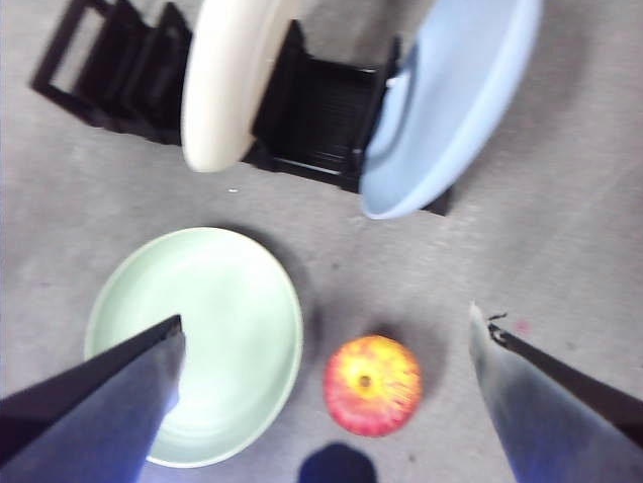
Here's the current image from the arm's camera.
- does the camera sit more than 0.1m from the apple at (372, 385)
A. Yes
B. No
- A
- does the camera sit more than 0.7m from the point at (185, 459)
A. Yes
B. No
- B
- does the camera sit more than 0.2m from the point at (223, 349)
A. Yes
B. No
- A
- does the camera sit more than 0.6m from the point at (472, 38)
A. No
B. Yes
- A
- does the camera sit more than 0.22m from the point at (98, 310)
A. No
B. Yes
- B
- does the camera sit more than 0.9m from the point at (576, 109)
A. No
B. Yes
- A
